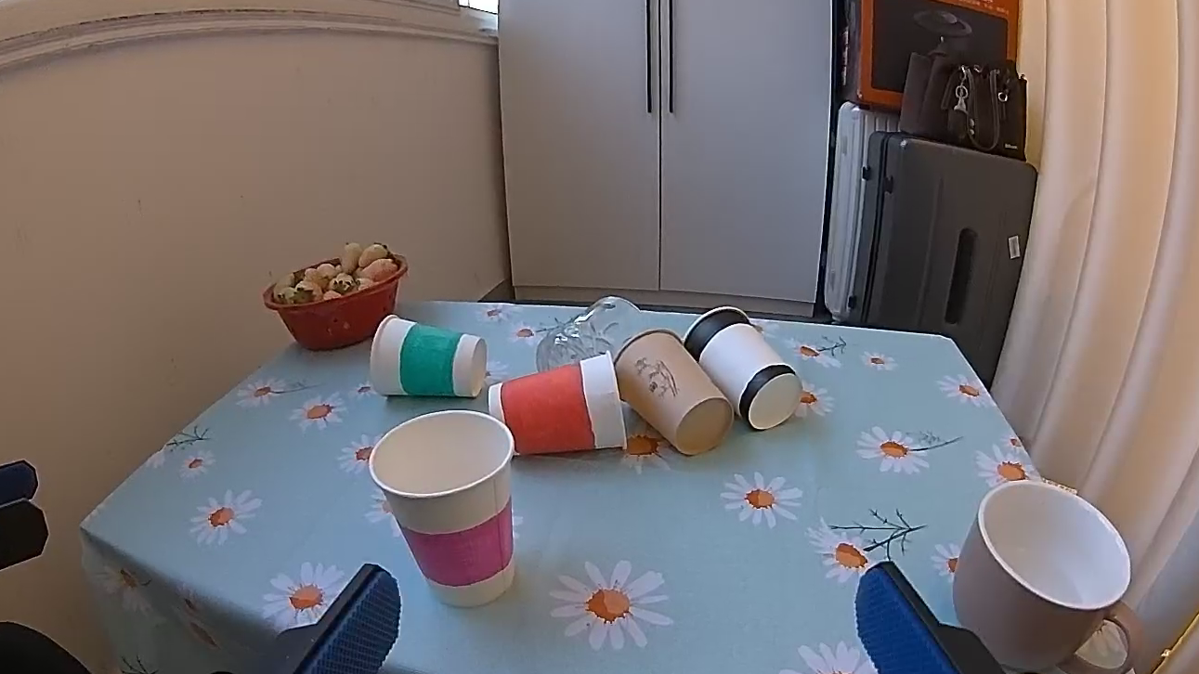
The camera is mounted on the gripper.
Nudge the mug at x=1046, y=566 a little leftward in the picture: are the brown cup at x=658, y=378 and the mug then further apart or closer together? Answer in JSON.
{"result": "closer together"}
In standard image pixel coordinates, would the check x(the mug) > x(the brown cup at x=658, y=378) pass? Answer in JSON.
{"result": "yes"}
